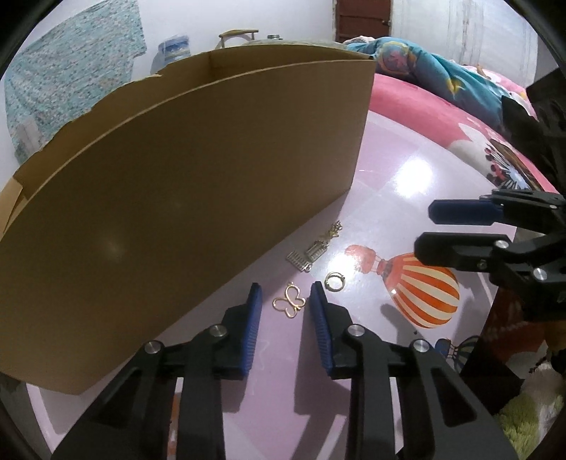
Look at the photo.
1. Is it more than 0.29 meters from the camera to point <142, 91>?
no
